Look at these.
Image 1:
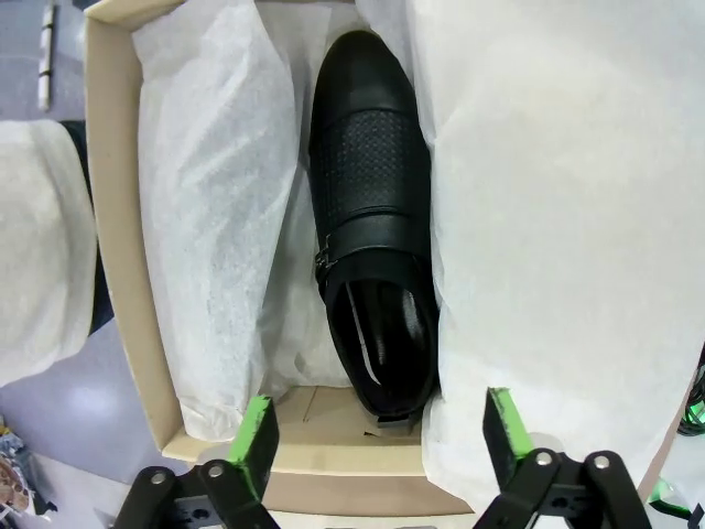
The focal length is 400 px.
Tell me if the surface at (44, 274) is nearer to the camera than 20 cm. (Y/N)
N
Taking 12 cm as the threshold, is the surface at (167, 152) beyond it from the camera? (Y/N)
Y
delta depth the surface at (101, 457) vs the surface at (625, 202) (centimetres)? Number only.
129.3
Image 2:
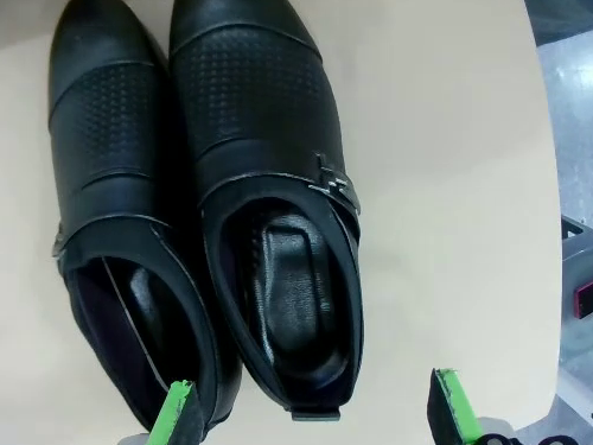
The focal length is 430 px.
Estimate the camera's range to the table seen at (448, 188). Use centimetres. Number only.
26.0
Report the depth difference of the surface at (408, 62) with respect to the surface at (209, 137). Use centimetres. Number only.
4.6
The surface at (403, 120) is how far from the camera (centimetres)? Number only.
25.5
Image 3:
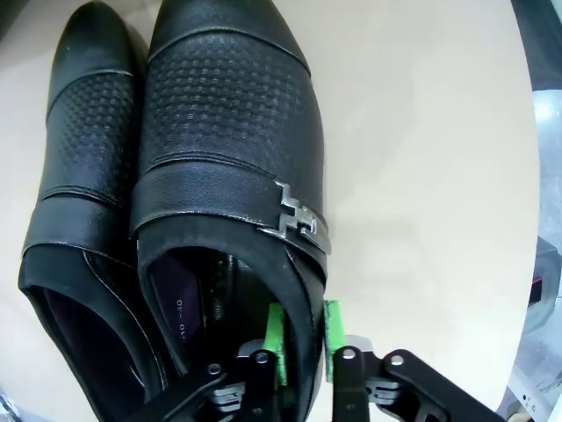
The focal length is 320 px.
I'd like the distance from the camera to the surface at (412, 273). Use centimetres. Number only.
17.8
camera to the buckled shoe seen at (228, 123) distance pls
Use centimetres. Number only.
11.8
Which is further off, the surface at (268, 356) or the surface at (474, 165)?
surface at (474, 165)
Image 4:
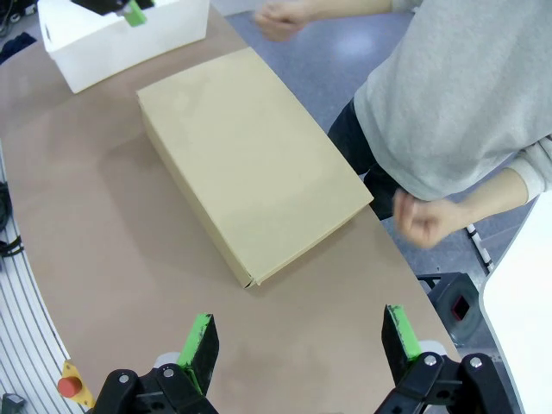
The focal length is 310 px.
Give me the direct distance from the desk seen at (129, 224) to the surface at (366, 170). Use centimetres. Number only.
62.7
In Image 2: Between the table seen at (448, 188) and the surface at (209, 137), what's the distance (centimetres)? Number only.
15.0
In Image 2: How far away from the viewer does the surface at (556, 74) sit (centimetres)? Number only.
107.9
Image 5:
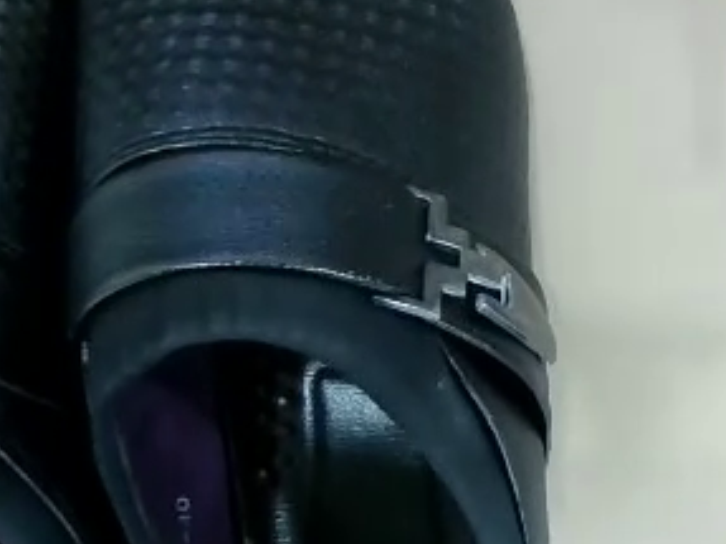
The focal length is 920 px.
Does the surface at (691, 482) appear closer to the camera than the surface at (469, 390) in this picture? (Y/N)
N
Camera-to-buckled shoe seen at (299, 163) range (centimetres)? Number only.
15.0
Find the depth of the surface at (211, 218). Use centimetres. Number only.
14.4
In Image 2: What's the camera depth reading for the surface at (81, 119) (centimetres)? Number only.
20.8
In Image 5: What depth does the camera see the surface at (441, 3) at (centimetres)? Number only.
16.7
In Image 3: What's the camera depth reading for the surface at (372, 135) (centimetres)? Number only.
16.5
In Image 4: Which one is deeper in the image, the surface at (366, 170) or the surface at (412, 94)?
surface at (366, 170)
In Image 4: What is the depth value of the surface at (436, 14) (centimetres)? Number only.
35.9
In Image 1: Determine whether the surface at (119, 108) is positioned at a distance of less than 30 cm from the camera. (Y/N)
Y
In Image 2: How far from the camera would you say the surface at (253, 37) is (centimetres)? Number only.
21.2
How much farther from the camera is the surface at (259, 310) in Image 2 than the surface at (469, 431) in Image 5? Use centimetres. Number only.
4.7
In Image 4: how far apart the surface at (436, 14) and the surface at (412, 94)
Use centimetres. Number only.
15.8
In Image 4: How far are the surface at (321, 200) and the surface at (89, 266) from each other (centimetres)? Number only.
37.4
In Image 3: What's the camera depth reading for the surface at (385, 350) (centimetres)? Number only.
19.1
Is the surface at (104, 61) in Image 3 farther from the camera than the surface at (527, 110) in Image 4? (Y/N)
N
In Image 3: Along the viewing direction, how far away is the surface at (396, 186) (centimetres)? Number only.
16.9
